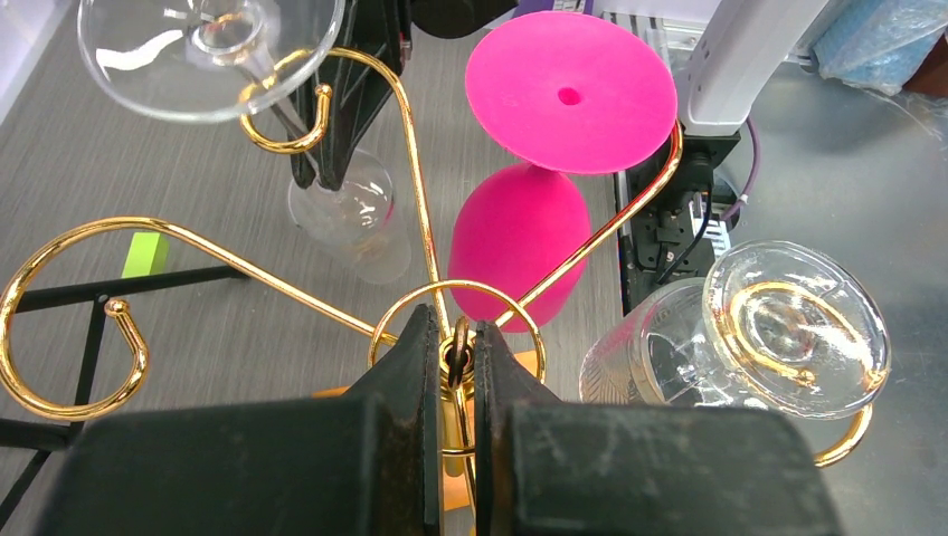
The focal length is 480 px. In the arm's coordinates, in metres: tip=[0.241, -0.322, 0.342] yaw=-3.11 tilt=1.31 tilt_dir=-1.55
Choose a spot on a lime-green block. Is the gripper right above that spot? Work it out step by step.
Lime-green block: pixel (147, 257)
Going straight down, the gripper lands at: (445, 441)
Error right in the picture ≈ -0.293 m
Error up in the picture ≈ 0.161 m
Picture right, in the arm's axes = (cos(yaw), sin(yaw)) = (cos(-3.11), sin(-3.11)) = (-1.000, -0.032)
Picture up, in the arm's axes = (-sin(yaw), cos(yaw)) = (0.032, -1.000)
Move = error right × picture right + error up × picture up = -0.293 × (-1.000, -0.032) + 0.161 × (0.032, -1.000) = (0.298, -0.152) m
Target = tip + move = (0.241, -0.322) + (0.298, -0.152) = (0.539, -0.474) m
Distance to move = √(0.298² + (-0.152)²) = 0.335 m
Lined up (within 0.02 m)? 0.335 ≥ 0.02, so no
